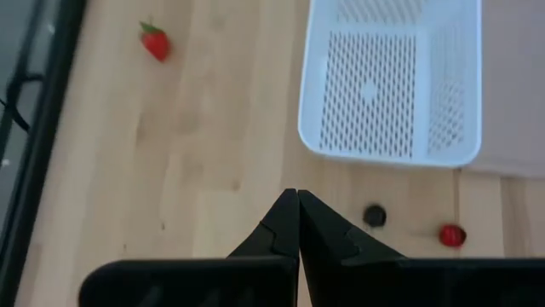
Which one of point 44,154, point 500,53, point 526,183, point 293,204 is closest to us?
point 293,204

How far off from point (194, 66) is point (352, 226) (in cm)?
32.5

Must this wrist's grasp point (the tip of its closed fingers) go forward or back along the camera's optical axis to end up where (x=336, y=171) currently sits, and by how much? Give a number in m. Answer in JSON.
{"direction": "forward", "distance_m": 0.195}

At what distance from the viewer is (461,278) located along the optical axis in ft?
0.119

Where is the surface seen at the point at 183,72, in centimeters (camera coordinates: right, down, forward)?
(-11.5, -10.6, 34.7)

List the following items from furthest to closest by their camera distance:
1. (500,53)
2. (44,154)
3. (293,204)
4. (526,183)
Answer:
(44,154), (500,53), (526,183), (293,204)

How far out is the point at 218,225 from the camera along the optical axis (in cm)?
30.7

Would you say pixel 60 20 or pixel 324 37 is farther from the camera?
pixel 60 20

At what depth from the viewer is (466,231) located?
0.280 meters

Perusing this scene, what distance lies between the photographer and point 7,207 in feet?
1.053

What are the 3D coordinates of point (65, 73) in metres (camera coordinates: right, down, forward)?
(-0.274, -0.108, 0.358)

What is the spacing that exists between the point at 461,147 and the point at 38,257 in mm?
466

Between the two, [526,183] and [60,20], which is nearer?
[526,183]

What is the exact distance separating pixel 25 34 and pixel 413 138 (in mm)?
516

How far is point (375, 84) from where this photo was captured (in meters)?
0.314

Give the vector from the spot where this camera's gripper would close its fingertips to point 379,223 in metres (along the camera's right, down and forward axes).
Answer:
(0.097, 0.050, 0.171)

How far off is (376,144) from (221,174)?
177 millimetres

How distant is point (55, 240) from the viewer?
0.325m

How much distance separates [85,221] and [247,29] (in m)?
0.306

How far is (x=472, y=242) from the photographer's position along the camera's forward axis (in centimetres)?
27.7

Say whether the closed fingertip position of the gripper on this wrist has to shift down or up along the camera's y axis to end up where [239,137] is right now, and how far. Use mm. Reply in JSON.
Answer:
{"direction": "up", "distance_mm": 41}

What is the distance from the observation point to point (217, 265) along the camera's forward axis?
0.036m

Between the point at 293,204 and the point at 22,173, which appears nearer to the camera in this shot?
the point at 293,204

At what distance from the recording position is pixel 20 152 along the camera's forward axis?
0.334m

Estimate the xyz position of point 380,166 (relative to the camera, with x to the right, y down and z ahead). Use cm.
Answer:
(11.5, 1.2, 30.0)

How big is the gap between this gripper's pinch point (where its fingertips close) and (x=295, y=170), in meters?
0.200

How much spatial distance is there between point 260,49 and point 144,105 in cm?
16.0
